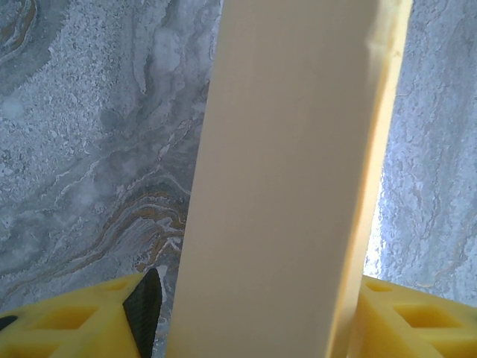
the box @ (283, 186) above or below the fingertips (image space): Above.
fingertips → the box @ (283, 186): 4.4 cm.
